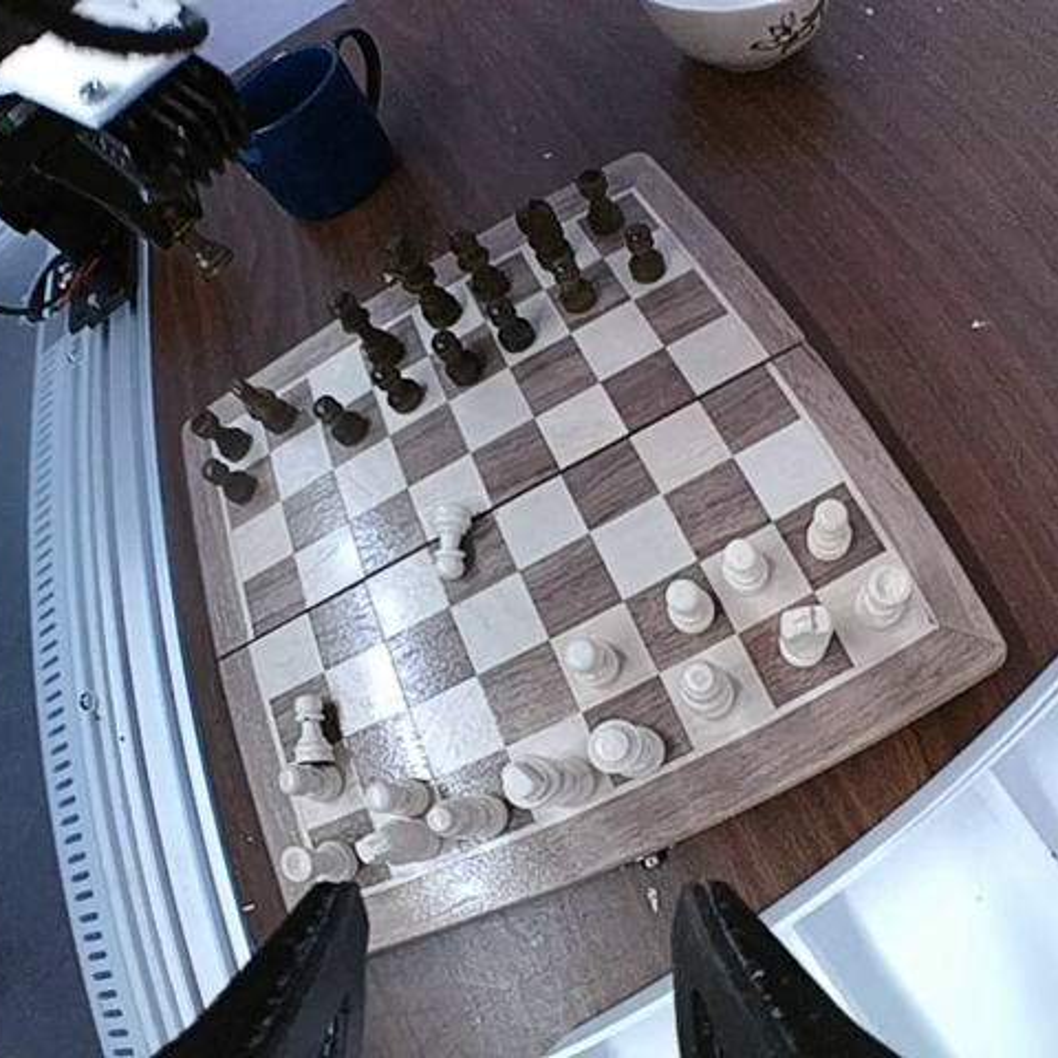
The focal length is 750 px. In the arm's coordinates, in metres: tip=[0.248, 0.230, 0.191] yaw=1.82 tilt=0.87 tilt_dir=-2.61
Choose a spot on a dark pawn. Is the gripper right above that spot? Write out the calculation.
Dark pawn: pixel (234, 441)
Going straight down, the gripper lands at: (680, 859)
Error right in the image ≈ -0.195 m
Error up in the image ≈ 0.194 m
Image right, in the arm's axes = (cos(yaw), sin(yaw)) = (cos(1.82), sin(1.82)) = (-0.247, 0.969)
Image up, in the arm's axes = (-sin(yaw), cos(yaw)) = (-0.969, -0.247)
Move = error right × image right + error up × image up = -0.195 × (-0.247, 0.969) + 0.194 × (-0.969, -0.247) = (-0.140, -0.237) m
Target = tip + move = (0.248, 0.230) + (-0.140, -0.237) = (0.108, -0.007) m
Length of the move = √((-0.140)² + (-0.237)²) = 0.275 m
Lined up (within 0.02 m)? 0.275 ≥ 0.02, so no
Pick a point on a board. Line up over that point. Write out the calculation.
Board: pixel (668, 419)
Going straight down, the gripper lands at: (680, 859)
Error right in the image ≈ 0.013 m
Error up in the image ≈ 0.163 m
Image right, in the arm's axes = (cos(yaw), sin(yaw)) = (cos(1.82), sin(1.82)) = (-0.247, 0.969)
Image up, in the arm's axes = (-sin(yaw), cos(yaw)) = (-0.969, -0.247)
Move = error right × image right + error up × image up = 0.013 × (-0.247, 0.969) + 0.163 × (-0.969, -0.247) = (-0.161, -0.028) m
Target = tip + move = (0.248, 0.230) + (-0.161, -0.028) = (0.087, 0.202) m
Length of the move = √((-0.161)² + (-0.028)²) = 0.163 m
Already lined up (within 0.02 m)? 0.163 ≥ 0.02, so no
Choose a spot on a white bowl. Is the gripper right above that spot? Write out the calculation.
White bowl: pixel (732, 34)
Going straight down, the gripper lands at: (680, 859)
Error right in the image ≈ 0.086 m
Error up in the image ≈ 0.377 m
Image right, in the arm's axes = (cos(yaw), sin(yaw)) = (cos(1.82), sin(1.82)) = (-0.247, 0.969)
Image up, in the arm's axes = (-sin(yaw), cos(yaw)) = (-0.969, -0.247)
Move = error right × image right + error up × image up = 0.086 × (-0.247, 0.969) + 0.377 × (-0.969, -0.247) = (-0.387, -0.010) m
Target = tip + move = (0.248, 0.230) + (-0.387, -0.010) = (-0.139, 0.220) m
Length of the move = √((-0.387)² + (-0.010)²) = 0.387 m
Lined up (within 0.02 m)? 0.387 ≥ 0.02, so no
